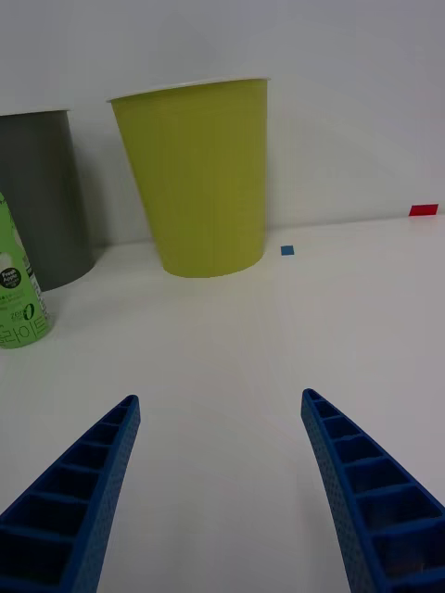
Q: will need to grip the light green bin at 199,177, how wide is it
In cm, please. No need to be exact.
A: 17 cm
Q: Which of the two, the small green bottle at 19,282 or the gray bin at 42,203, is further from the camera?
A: The gray bin
